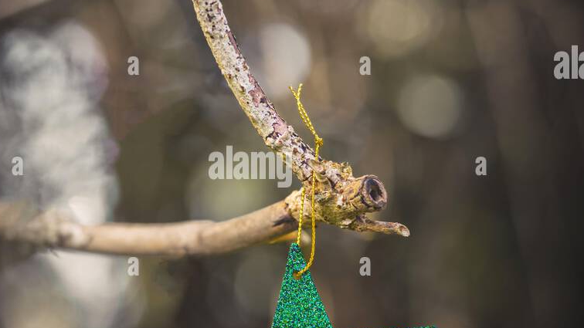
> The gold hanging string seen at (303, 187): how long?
Around 5.4 centimetres
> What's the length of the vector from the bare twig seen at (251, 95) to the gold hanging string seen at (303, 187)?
Around 2.9 centimetres
